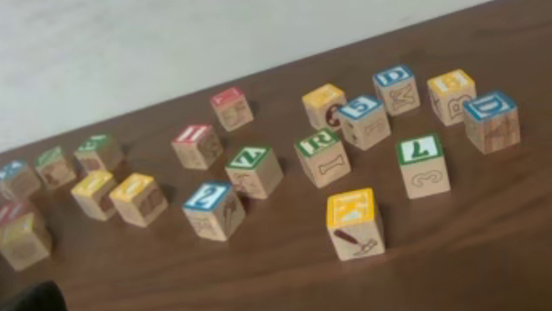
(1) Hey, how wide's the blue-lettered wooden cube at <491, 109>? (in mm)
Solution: Edge to edge, the blue-lettered wooden cube at <491, 109> spans 38 millimeters.
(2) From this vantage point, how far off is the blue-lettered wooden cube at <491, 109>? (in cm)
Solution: Measured from the camera, the blue-lettered wooden cube at <491, 109> is 37 centimeters away.
